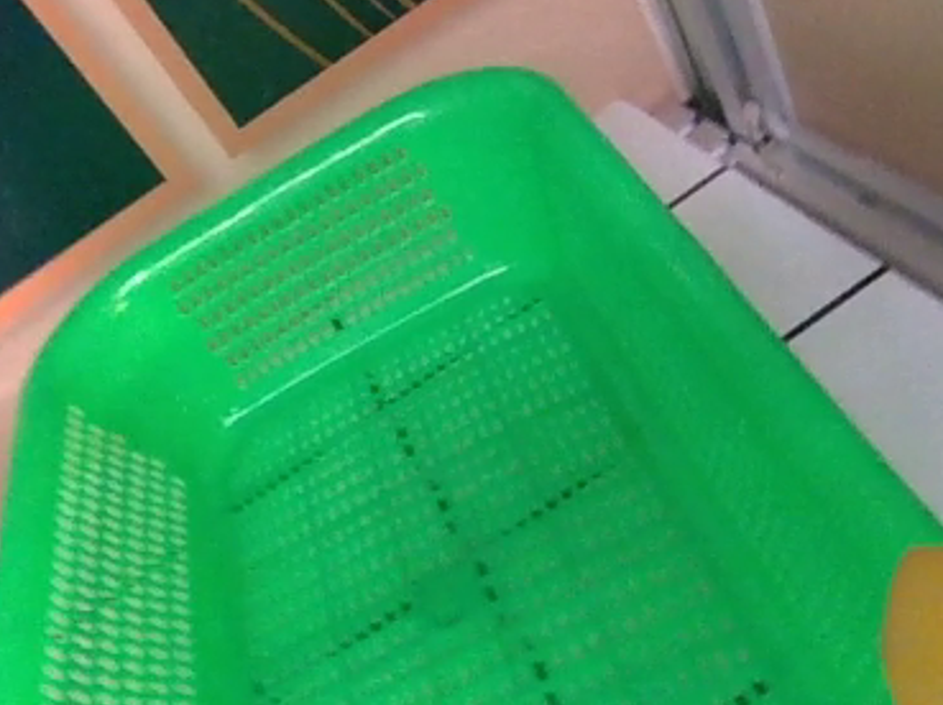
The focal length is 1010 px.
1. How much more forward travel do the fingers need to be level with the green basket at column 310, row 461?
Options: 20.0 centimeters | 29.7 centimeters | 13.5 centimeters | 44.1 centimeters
29.7 centimeters
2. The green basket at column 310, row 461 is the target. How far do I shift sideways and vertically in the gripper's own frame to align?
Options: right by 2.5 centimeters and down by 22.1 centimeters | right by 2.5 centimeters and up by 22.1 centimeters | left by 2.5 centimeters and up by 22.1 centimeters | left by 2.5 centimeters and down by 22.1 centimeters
left by 2.5 centimeters and down by 22.1 centimeters
